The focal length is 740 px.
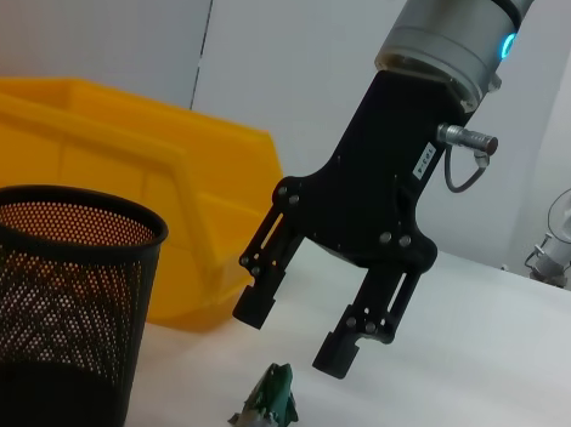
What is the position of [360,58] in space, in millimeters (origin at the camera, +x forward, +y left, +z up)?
(835, -84, 175)

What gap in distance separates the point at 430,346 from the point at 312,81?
0.401m

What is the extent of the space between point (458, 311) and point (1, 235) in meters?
0.437

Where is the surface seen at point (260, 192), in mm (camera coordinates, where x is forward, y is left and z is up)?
(561, 19, 16)

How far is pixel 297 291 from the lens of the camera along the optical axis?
23.37 inches

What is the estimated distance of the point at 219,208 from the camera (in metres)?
0.570

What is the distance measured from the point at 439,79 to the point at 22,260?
0.651ft

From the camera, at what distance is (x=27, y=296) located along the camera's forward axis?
30.1 centimetres

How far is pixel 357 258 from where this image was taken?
0.342 metres

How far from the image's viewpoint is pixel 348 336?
0.339 meters

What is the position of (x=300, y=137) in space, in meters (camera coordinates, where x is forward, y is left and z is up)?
(0.872, -0.018, 0.090)

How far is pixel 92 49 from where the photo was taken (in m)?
0.665

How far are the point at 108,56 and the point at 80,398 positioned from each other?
1.457 ft

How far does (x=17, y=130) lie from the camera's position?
47.5 cm

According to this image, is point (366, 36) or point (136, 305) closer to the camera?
point (136, 305)

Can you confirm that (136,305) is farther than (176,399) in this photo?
No

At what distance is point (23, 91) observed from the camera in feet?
1.786

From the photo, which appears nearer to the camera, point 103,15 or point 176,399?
point 176,399

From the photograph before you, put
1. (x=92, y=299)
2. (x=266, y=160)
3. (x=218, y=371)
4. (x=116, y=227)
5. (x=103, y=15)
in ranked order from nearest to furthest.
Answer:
(x=92, y=299), (x=116, y=227), (x=218, y=371), (x=266, y=160), (x=103, y=15)

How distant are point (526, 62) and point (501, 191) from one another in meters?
0.140

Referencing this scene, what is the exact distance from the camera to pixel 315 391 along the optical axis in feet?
1.459

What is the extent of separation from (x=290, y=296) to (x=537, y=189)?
1975 mm

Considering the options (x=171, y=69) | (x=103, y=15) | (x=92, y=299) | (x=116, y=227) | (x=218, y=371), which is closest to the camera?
(x=92, y=299)
